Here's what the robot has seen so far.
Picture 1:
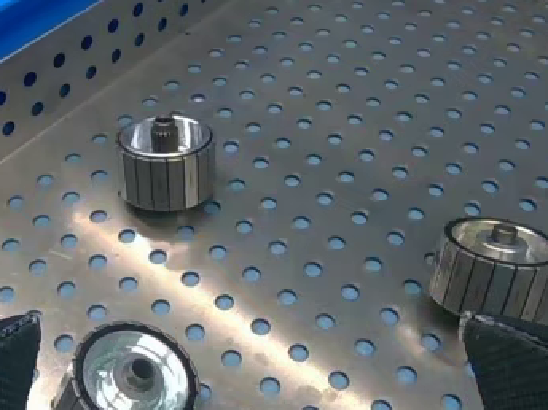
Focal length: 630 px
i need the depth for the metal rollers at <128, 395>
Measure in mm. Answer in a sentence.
The metal rollers at <128, 395> appear at a camera distance of 169 mm.
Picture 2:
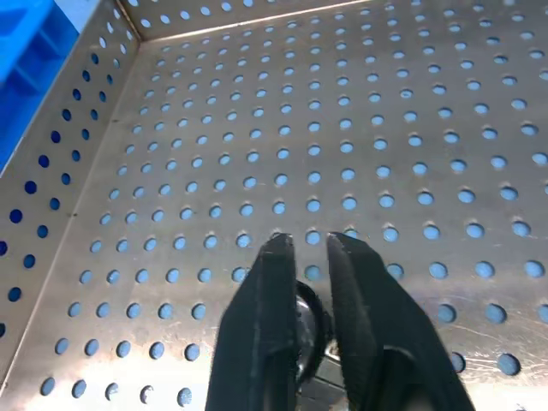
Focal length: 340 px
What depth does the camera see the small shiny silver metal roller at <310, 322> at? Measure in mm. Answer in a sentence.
In this image, the depth of the small shiny silver metal roller at <310, 322> is roughly 96 mm.
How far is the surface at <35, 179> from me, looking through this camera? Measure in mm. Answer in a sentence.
Looking through the camera, the surface at <35, 179> is about 167 mm away.
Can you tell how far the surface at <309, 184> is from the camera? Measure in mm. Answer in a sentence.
The photo places the surface at <309, 184> at a depth of 168 mm.
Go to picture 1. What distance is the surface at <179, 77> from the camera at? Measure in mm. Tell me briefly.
The surface at <179, 77> is at a depth of 306 mm.
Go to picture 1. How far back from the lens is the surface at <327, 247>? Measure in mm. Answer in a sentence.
From where the picture was taken, the surface at <327, 247> is about 248 mm away.
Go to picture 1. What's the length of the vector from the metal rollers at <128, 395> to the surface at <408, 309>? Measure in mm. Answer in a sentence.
Measured point to point, the metal rollers at <128, 395> and the surface at <408, 309> are 110 mm apart.
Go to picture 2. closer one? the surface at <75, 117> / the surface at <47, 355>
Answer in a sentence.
Of the surface at <47, 355> and the surface at <75, 117>, the one nearer the lens is the surface at <47, 355>.
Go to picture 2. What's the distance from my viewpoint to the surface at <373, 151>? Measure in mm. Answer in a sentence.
The distance between the lens and the surface at <373, 151> is 169 mm.
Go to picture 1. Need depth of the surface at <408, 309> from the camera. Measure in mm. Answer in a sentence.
Measured from the camera, the surface at <408, 309> is 232 mm away.
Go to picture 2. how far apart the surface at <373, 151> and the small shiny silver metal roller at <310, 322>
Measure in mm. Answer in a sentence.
The vector from the surface at <373, 151> to the small shiny silver metal roller at <310, 322> has a length of 103 mm.
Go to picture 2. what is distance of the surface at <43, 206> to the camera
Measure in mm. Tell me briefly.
The surface at <43, 206> is at a depth of 171 mm.
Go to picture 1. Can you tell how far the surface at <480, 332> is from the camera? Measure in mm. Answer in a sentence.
Looking through the camera, the surface at <480, 332> is about 103 mm away.
